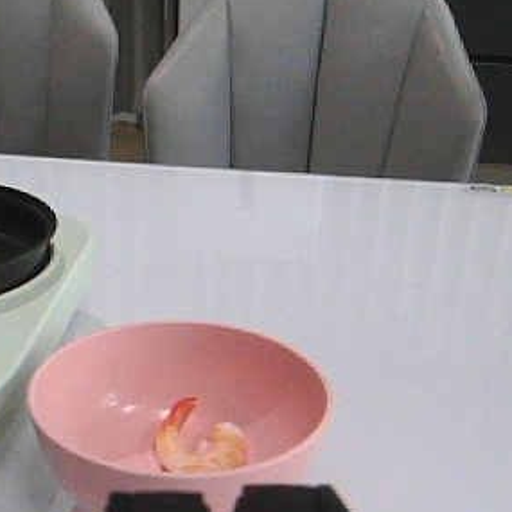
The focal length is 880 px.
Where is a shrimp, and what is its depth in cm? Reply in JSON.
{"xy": [220, 451], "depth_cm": 41.5}
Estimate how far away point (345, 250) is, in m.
0.71
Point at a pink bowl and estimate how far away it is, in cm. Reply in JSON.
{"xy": [101, 397], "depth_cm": 42.3}
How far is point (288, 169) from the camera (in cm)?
134.4
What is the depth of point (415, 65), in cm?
124.2
